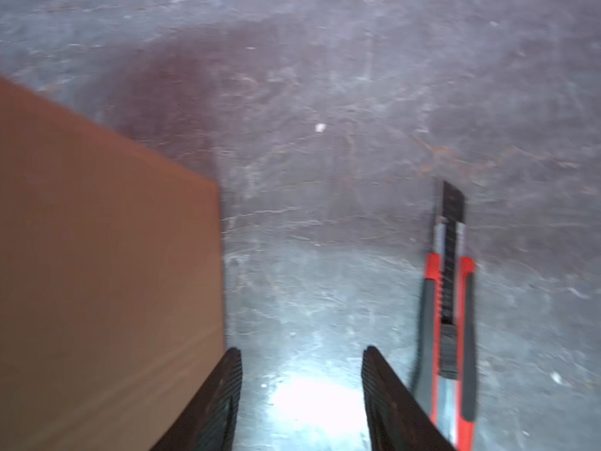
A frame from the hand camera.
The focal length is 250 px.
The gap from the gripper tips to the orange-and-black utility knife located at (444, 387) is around 135 millimetres.
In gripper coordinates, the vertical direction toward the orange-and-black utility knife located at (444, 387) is down.
